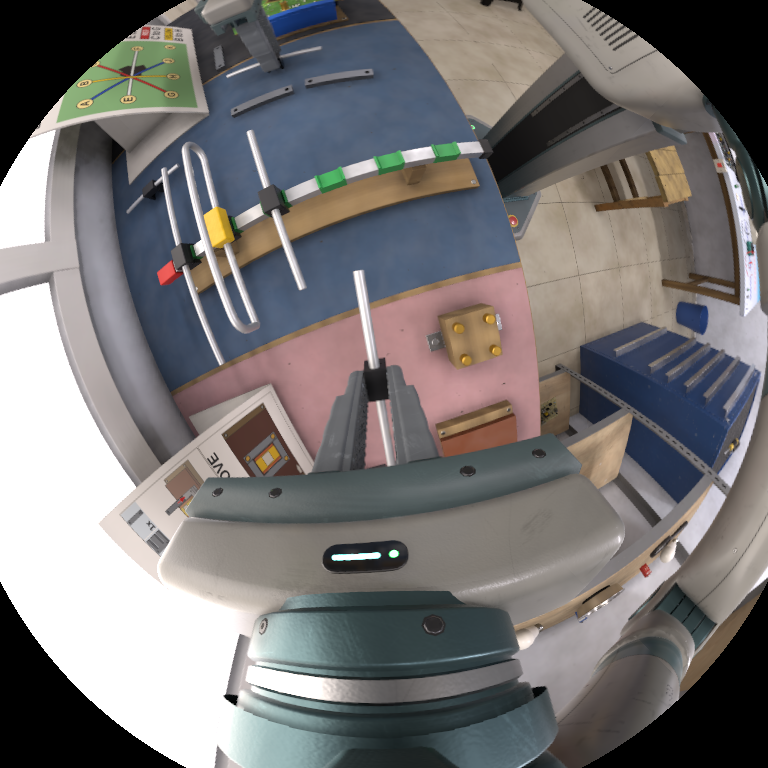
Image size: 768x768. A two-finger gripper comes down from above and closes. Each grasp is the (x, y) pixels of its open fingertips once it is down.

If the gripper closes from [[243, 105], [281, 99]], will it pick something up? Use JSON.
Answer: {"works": false, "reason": "too_narrow"}

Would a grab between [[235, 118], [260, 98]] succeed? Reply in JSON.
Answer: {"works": false, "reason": "too_narrow"}

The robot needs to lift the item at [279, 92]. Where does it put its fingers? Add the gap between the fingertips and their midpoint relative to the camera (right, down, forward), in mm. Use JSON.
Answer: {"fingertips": [[260, 90], [264, 114]], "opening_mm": 62, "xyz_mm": [-175, -405, 182]}

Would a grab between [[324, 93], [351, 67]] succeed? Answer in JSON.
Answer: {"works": true}

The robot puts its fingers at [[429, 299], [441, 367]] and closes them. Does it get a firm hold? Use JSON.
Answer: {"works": false, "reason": "slips"}

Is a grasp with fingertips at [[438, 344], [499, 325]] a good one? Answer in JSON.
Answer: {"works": true}

